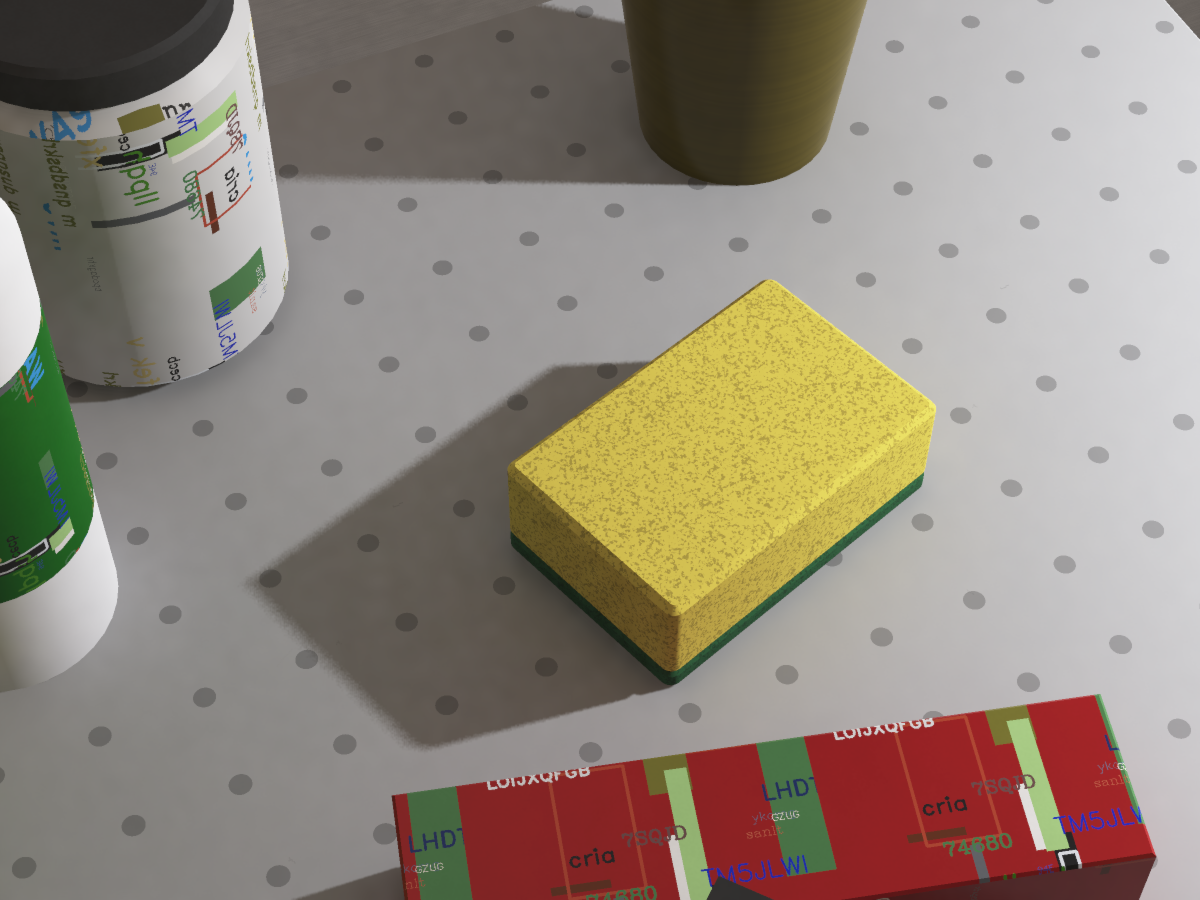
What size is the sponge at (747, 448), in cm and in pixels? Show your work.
Real size ≈ 10.7 cm
Edges: (566, 595), (867, 352)
Size in the image = √((867 - 566)² + (595 - 352)²) = 387 px
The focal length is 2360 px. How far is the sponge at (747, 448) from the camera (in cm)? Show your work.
Distance = focal length × real size / size in the image = 2360 × 10.7 / 387 = 65.3 cm
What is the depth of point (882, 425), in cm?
63.9
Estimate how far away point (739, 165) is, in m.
0.73
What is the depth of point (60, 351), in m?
0.68
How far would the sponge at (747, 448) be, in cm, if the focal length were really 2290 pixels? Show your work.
Distance = focal length × real size / size in the image = 2290 × 10.7 / 387 = 63.3 cm
